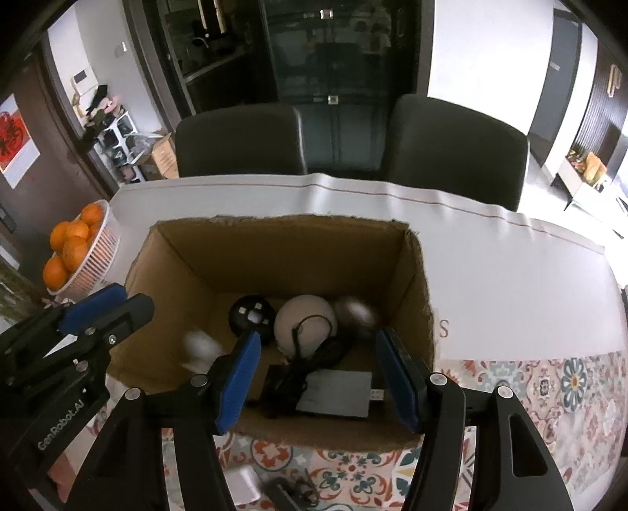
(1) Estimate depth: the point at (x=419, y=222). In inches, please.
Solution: 14.1 inches
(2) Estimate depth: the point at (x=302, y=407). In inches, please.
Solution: 8.4 inches
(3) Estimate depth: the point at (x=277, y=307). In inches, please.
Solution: 11.4 inches
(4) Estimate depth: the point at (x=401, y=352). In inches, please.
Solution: 3.6 inches
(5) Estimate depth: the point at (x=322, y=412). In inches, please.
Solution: 8.2 inches
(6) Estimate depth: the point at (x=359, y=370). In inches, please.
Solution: 9.6 inches
